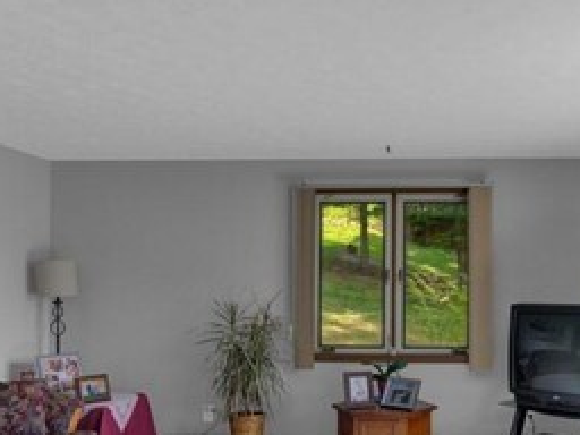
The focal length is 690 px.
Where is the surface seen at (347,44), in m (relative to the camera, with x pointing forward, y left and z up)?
(2.97, -0.25, 0.70)

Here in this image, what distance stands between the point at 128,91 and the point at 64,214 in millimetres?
2253

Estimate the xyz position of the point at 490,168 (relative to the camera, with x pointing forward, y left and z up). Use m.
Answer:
(5.13, -1.52, 0.36)

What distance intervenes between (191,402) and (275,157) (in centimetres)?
198

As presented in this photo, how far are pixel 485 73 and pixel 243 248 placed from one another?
2714 millimetres

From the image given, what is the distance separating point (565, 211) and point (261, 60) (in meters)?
2.87

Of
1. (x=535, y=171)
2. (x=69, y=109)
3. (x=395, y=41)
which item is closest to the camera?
(x=395, y=41)

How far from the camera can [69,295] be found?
538 cm

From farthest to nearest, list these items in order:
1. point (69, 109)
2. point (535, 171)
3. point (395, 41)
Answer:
point (535, 171) → point (69, 109) → point (395, 41)

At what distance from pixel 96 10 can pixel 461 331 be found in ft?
11.3

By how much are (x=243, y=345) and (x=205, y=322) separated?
0.59 m

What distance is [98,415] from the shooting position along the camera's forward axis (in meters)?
4.63

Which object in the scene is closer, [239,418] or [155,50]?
[155,50]

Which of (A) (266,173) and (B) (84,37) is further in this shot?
(A) (266,173)

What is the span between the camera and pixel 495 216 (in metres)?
5.08

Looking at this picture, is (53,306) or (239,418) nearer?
(239,418)

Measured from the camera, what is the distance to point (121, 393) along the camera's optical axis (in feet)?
17.5

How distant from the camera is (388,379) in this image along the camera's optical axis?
4.60 meters

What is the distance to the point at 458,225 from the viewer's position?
517 centimetres

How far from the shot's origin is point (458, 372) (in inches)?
197

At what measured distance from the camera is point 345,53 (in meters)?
3.07

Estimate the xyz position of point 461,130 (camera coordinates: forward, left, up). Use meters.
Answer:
(4.30, -1.08, 0.54)

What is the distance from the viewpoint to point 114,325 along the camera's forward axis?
5573 mm
